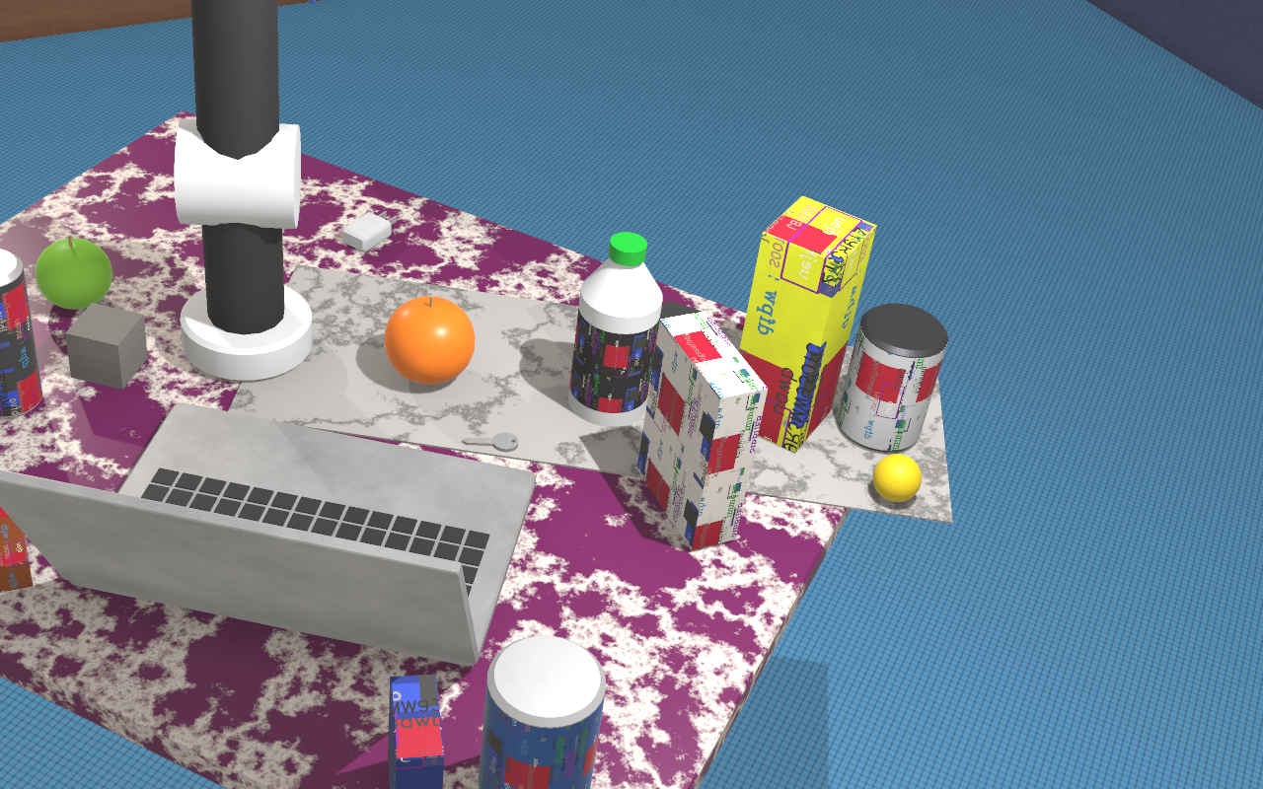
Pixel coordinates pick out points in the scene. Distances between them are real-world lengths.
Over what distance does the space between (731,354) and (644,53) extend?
2.654m

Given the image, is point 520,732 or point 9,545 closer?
point 520,732

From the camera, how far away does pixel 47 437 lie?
125.2 cm

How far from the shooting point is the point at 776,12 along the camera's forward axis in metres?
3.979

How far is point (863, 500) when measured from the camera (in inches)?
51.25

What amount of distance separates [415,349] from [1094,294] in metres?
2.123

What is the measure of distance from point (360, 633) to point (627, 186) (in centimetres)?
222.4

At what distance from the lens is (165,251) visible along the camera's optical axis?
4.814 ft

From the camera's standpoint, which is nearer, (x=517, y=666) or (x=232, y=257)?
(x=517, y=666)

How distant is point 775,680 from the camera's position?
223.3 centimetres

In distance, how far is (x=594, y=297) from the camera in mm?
1273

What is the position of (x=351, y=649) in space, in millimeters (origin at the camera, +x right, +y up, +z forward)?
(-198, -181, 1117)

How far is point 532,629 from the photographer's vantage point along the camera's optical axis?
3.776ft

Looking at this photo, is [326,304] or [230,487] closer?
[230,487]

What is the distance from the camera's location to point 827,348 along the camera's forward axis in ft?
4.231

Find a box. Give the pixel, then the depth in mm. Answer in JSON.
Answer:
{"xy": [414, 734], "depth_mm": 960}

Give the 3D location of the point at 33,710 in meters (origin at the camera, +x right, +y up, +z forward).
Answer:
(-0.778, -0.411, 2.046)

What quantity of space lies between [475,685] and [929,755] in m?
1.210

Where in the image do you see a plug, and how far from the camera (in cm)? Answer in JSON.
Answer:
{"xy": [367, 231], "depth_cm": 149.9}
